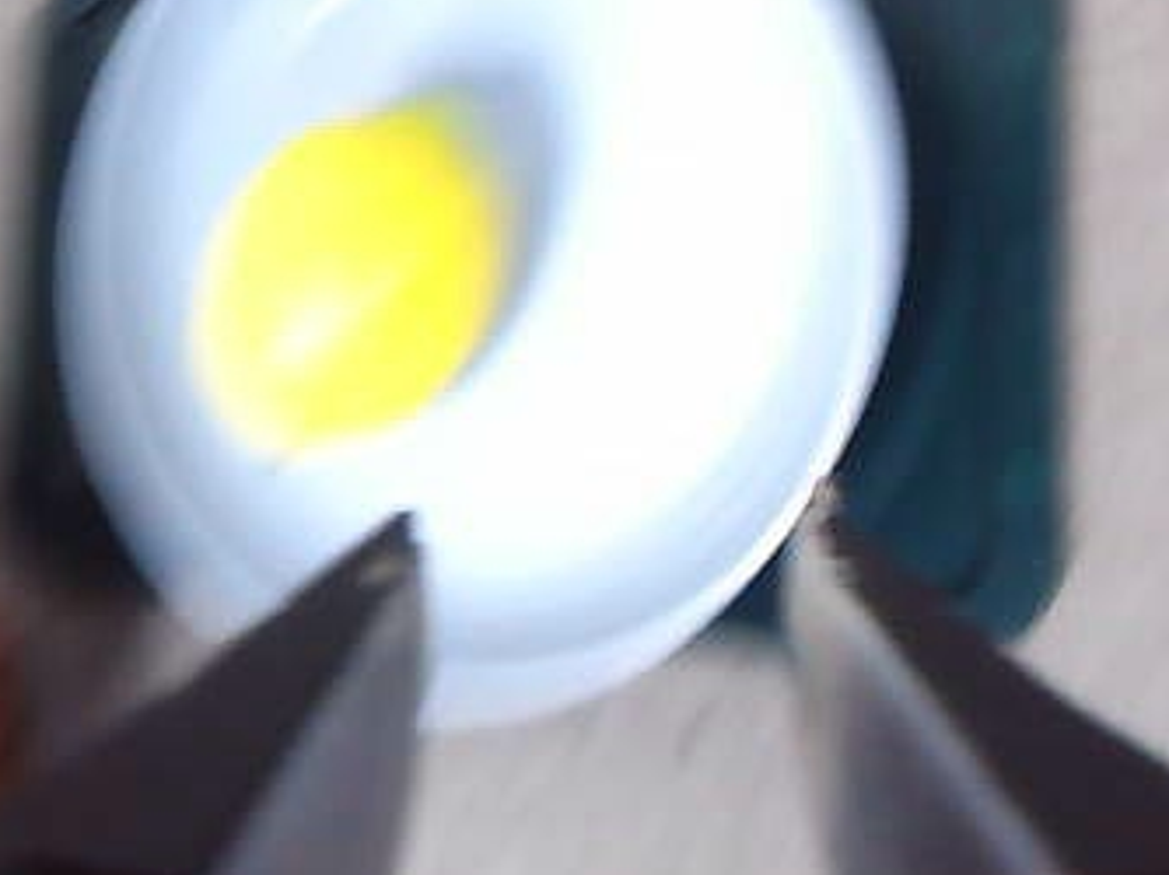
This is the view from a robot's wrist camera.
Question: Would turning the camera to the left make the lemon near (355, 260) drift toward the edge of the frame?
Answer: No

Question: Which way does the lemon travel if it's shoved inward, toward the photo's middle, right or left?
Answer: Right

